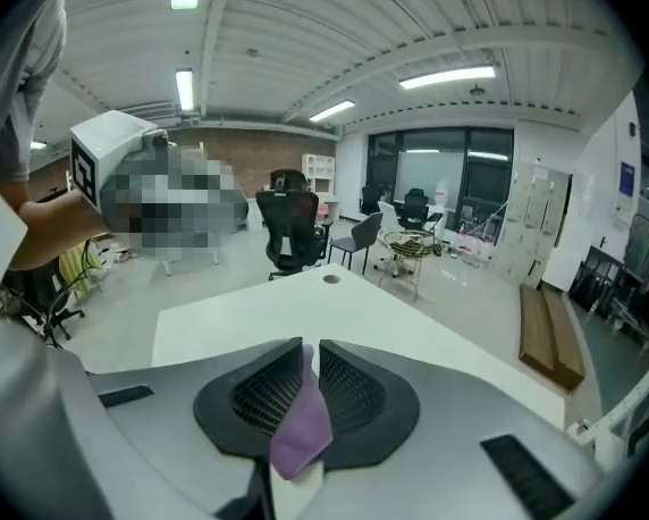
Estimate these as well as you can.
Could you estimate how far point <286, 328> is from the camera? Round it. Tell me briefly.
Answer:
Measured from the camera, point <286, 328> is 1 foot away.
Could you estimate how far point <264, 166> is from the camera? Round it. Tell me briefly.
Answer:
Measured from the camera, point <264, 166> is 13 feet away.
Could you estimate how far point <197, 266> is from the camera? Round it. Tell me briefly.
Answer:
Measured from the camera, point <197, 266> is 7 feet away.
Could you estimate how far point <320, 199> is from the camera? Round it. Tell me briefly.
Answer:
Measured from the camera, point <320, 199> is 15 feet away.
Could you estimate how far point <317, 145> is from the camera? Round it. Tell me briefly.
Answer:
Measured from the camera, point <317, 145> is 14 feet away.
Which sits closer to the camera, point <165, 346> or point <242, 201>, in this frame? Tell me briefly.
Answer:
Comparing how far point <165, 346> and point <242, 201> are from the camera, the nearer is point <242, 201>.
